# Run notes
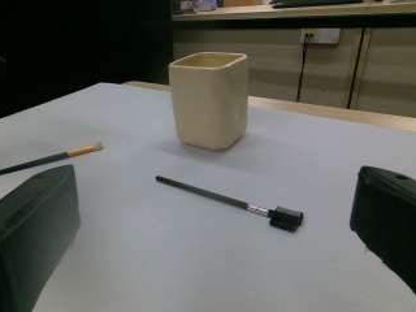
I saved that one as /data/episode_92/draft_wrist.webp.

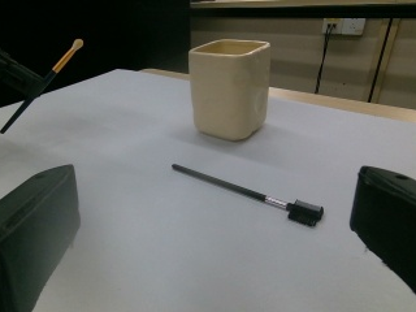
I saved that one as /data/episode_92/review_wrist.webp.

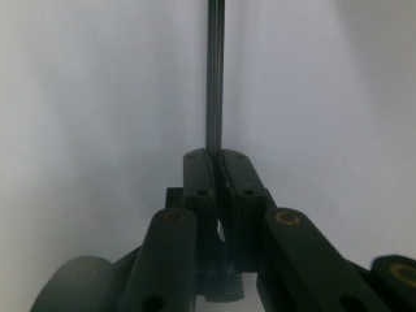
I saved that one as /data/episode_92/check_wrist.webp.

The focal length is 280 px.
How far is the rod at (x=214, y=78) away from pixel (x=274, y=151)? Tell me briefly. Estimated: 3.7 cm.
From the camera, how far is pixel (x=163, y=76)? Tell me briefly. Close to 11.2 cm.
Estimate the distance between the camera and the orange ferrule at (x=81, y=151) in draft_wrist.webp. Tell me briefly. Roughly 38.8 cm.
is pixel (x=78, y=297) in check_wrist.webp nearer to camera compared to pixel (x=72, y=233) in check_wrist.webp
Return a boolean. true
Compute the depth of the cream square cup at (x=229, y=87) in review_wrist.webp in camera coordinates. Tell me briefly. Depth: 32.4 cm.
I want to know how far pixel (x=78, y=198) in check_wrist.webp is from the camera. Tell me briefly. It's roughly 11.6 cm from the lens.
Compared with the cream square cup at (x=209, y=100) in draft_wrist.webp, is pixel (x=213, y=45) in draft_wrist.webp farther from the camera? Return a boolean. true
